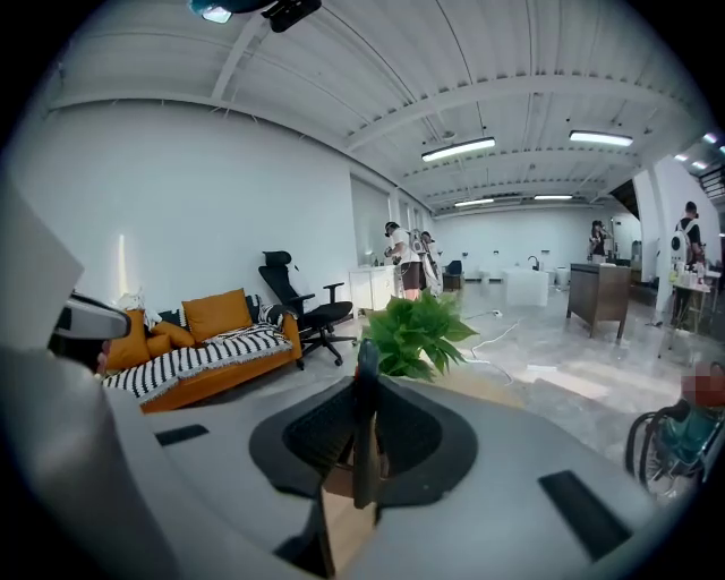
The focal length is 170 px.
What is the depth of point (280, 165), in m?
1.629
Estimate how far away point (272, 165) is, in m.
1.554
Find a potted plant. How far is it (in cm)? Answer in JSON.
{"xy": [409, 329], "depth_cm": 32.1}
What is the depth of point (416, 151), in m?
2.565
